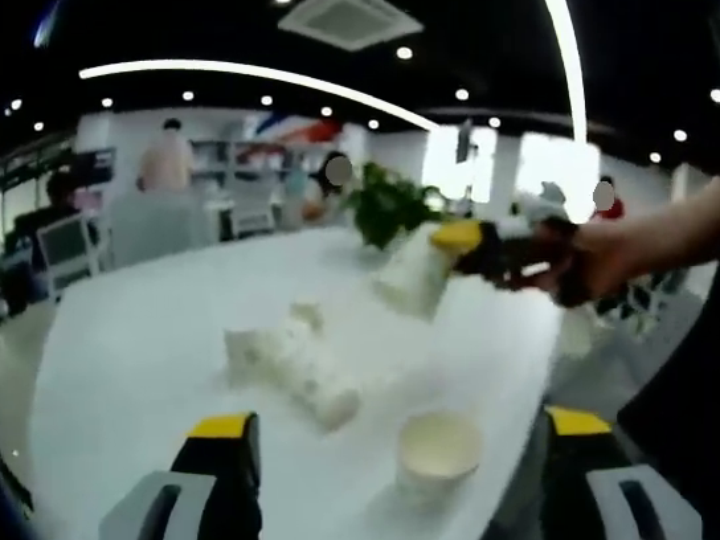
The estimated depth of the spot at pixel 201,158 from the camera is 4.1 m.
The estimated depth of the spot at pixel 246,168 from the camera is 4.7 m.
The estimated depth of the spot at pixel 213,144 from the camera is 4.2 m.
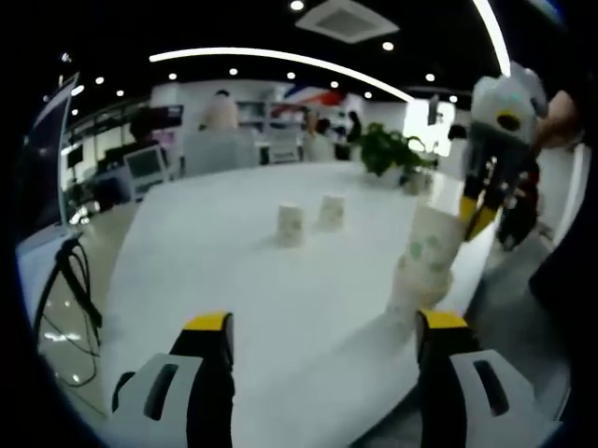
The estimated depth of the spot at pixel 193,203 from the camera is 0.6 m.
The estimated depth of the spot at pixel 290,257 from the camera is 0.4 m.
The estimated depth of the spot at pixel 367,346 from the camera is 0.2 m.
